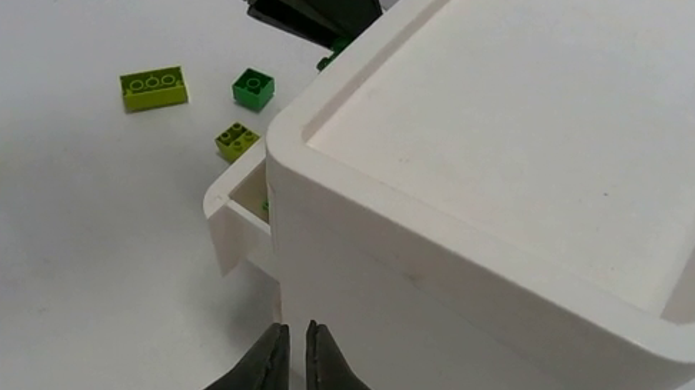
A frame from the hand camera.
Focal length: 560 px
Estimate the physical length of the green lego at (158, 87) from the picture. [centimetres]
Estimated 6.2 cm.

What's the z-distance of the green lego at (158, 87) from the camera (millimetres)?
573 mm, roughly.

